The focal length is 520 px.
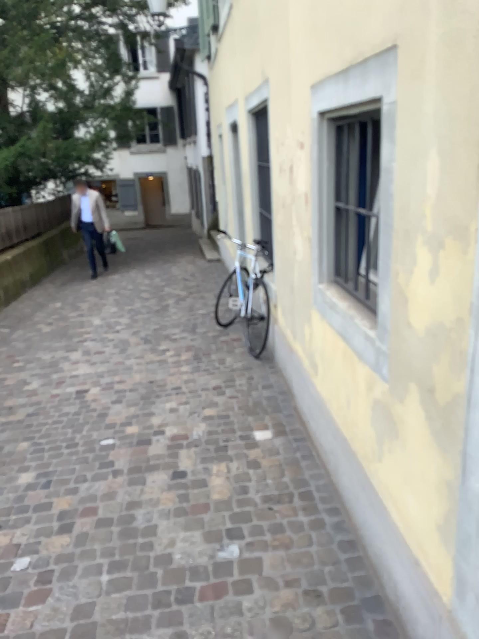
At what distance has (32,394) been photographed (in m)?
4.12

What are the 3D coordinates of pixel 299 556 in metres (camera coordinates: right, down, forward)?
(0.25, 0.98, 2.10)

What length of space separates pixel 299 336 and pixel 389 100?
2.03 metres

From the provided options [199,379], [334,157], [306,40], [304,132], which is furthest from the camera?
[199,379]

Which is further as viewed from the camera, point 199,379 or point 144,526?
point 199,379

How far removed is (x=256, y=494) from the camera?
2.54 meters

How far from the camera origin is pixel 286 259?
3746mm

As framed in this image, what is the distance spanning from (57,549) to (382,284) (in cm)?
178

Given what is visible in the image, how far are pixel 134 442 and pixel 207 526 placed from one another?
3.24 feet

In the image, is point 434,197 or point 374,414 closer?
point 434,197

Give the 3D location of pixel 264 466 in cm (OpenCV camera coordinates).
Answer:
(14, 82, 278)

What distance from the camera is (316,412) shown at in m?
2.84

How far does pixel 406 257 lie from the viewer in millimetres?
1513

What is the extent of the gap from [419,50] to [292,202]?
2240 mm

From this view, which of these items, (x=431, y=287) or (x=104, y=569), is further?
(x=104, y=569)

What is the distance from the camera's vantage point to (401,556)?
1.65 m

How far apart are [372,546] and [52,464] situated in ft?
6.12

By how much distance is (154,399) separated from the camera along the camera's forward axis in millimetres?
3781

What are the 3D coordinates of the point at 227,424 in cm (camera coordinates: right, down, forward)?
(-7, 71, 329)

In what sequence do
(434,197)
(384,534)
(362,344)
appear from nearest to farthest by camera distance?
1. (434,197)
2. (384,534)
3. (362,344)

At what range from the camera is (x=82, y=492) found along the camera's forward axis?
2.68 meters

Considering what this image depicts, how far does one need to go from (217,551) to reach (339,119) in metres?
1.88

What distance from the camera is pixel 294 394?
3.57m
